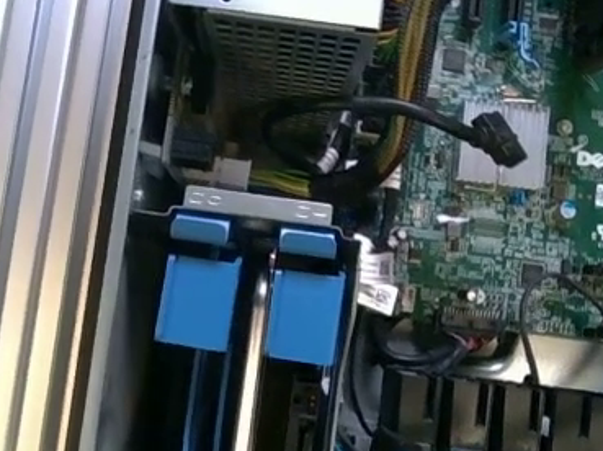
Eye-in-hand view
Prompt: the point at (35, 352) or the flat silver disk @ (245, 404) nearer to camera
A) the flat silver disk @ (245, 404)
B) the point at (35, 352)
Response: A

Prompt: the point at (437, 424) or the point at (536, 294) nearer to camera
A) the point at (437, 424)
B) the point at (536, 294)
Response: A

Prompt: the point at (306, 85) or the point at (451, 322) nearer to camera
A) the point at (451, 322)
B) the point at (306, 85)
Response: B

Prompt: the point at (312, 128) or the point at (298, 107) nearer to camera
A) the point at (298, 107)
B) the point at (312, 128)
Response: A

Prompt: Give an estimate of the distance between the point at (451, 322) and the flat silver disk @ (245, 404).
A) 16.1 cm
B) 10.3 cm
Response: A

